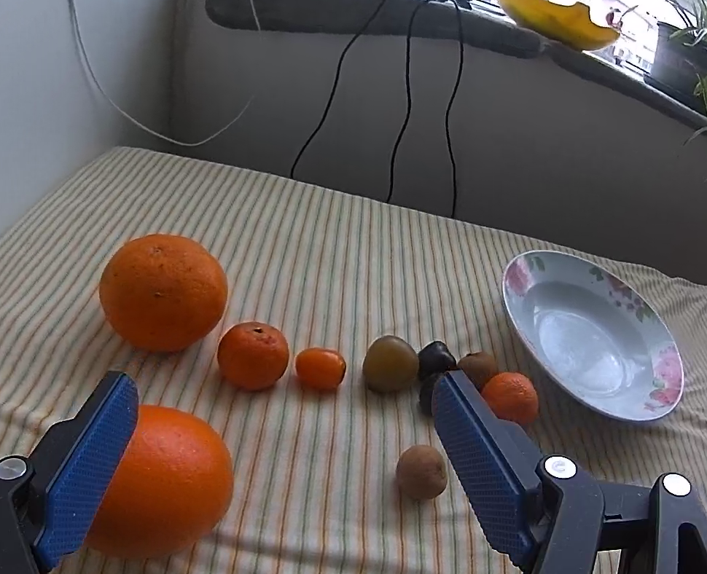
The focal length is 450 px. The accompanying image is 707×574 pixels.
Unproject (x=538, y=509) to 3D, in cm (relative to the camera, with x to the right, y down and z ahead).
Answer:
(3.5, 4.1, 7.0)

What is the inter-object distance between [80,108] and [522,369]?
0.44 m

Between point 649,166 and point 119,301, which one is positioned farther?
point 649,166

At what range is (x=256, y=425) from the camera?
0.733 feet

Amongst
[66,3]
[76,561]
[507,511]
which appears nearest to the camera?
[507,511]

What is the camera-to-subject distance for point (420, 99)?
1.695ft

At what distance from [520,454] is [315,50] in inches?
20.62

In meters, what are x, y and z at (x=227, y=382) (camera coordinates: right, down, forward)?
(-0.070, 0.055, 0.242)

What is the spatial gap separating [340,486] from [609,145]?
1.912 feet

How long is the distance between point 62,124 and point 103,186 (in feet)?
0.24

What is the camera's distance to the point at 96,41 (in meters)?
0.33

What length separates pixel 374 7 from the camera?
0.46 m

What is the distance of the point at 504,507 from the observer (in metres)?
0.07

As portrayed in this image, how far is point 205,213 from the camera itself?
0.36 metres

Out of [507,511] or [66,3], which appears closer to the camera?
[507,511]

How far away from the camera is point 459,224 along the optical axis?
43.7cm

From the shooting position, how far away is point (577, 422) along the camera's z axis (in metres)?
0.27

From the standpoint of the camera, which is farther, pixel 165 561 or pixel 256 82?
pixel 256 82

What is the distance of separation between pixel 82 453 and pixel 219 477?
3.79 inches

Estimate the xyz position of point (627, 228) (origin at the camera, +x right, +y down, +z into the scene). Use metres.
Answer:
(0.446, -0.084, 0.621)

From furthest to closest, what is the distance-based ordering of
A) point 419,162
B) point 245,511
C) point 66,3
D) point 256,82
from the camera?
1. point 419,162
2. point 256,82
3. point 66,3
4. point 245,511

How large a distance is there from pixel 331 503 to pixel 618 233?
2.097ft

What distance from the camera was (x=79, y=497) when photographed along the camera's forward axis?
0.227 ft
